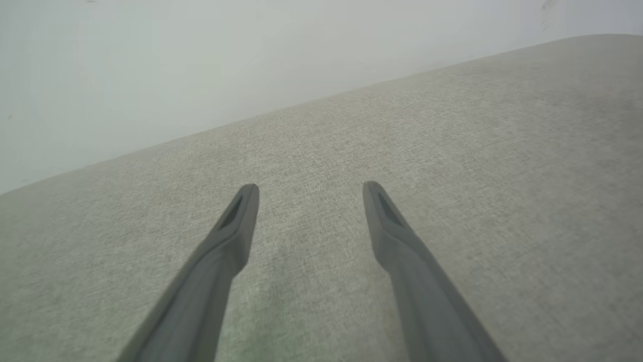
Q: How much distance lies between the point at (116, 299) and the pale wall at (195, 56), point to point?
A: 39.8 centimeters
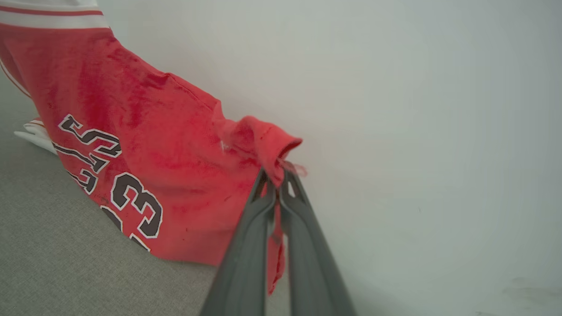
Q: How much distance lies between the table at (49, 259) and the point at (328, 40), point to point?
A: 37.0 centimeters
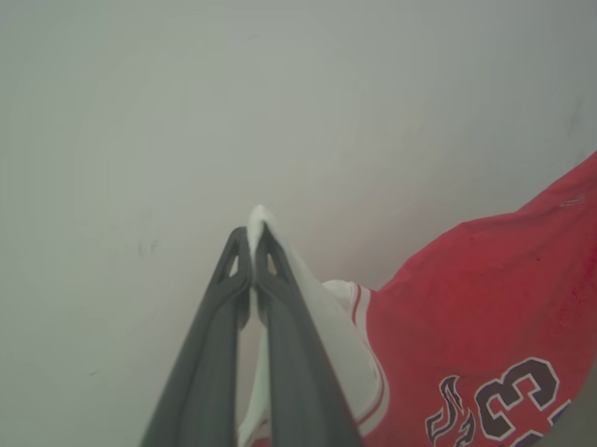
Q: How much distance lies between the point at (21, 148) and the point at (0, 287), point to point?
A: 12.9 centimeters
